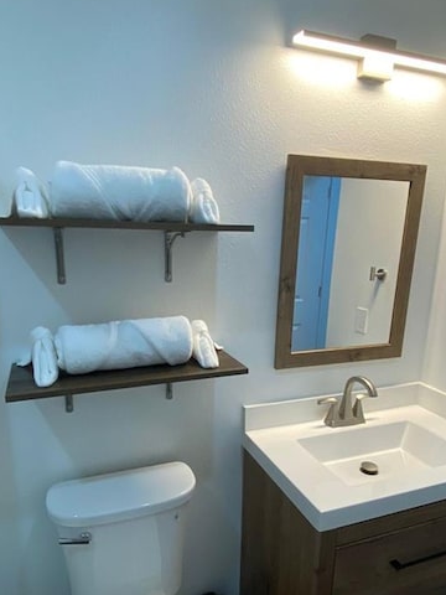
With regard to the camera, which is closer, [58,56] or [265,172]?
[58,56]

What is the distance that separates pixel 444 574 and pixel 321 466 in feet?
1.71

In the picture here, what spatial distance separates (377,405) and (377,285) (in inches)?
18.8

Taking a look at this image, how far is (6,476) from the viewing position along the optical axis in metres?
1.23

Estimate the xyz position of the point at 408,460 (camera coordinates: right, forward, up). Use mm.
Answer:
(687, 1595, -613)

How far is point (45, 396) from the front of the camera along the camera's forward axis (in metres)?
1.02

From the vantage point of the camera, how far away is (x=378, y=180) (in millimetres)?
1597

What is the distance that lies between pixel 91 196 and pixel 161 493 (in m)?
0.85

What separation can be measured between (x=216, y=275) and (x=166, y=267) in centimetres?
17

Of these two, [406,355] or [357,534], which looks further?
[406,355]

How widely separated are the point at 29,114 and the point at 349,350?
49.8 inches

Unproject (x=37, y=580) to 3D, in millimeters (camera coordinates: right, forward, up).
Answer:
(-597, 1309, -915)

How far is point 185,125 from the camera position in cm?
131

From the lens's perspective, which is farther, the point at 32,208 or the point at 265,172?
the point at 265,172

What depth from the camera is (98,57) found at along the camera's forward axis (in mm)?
1214

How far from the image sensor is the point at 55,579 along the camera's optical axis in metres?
1.33

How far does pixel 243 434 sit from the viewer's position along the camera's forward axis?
151cm

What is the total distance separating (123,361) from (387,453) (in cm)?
110

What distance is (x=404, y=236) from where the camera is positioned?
1.67 m

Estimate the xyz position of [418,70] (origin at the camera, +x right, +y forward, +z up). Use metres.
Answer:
(0.65, 1.57, 0.74)

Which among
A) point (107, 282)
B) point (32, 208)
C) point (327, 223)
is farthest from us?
point (327, 223)

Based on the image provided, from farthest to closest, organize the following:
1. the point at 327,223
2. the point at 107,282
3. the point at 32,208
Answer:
1. the point at 327,223
2. the point at 107,282
3. the point at 32,208

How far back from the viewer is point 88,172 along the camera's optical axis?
3.49 feet
